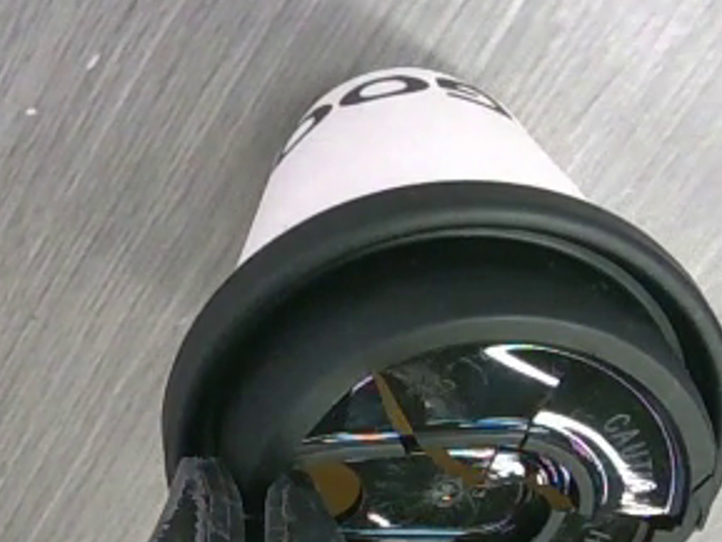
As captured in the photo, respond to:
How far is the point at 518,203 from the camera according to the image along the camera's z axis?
139 mm

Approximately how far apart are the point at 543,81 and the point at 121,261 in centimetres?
12.5

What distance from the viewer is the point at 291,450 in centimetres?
13.3

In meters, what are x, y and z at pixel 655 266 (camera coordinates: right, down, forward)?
(0.041, 0.000, 0.142)

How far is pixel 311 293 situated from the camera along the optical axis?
140mm

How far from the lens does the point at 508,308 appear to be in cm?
13.0

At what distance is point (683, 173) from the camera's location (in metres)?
0.279

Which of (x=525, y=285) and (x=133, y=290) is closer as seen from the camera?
(x=525, y=285)

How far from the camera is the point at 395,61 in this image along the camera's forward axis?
0.266 m

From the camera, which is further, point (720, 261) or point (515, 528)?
point (720, 261)

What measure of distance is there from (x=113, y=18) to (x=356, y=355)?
0.538ft

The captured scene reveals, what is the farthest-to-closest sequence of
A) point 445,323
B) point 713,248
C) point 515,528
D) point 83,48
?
1. point 713,248
2. point 83,48
3. point 515,528
4. point 445,323

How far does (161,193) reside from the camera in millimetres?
270

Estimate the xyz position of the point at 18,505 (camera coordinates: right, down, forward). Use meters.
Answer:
(-0.105, 0.072, 0.288)

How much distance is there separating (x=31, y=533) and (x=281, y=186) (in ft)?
0.537

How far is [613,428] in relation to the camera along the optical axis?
0.143 m

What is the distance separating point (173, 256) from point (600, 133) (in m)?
0.121

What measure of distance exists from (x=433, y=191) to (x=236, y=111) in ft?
0.449

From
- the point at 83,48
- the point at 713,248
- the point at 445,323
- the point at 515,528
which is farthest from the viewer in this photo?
the point at 713,248

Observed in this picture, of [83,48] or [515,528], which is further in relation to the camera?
[83,48]

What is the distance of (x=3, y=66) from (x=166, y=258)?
0.219ft

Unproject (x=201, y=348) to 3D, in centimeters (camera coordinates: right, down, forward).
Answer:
(-2.3, 1.1, 14.1)

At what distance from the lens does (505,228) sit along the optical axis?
0.139 metres
